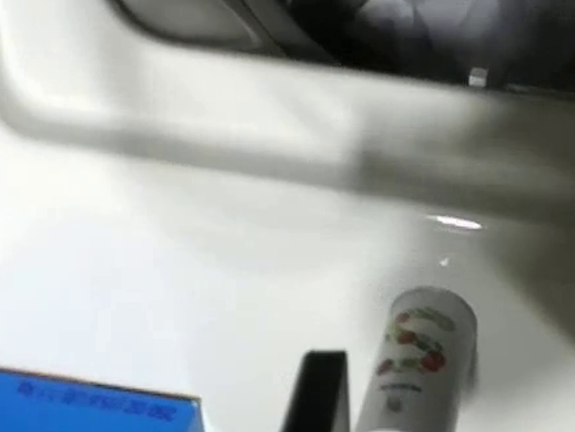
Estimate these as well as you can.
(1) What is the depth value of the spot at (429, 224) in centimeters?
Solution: around 42.4 cm
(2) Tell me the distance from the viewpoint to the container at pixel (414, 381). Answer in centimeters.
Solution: around 37.8 cm
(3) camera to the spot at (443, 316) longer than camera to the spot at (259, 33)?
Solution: no
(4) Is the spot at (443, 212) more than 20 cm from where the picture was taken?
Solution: yes
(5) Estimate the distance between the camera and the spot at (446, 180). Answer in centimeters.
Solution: around 42.2 cm
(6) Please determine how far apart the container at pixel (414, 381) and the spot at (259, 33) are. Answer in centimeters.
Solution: around 21.9 cm
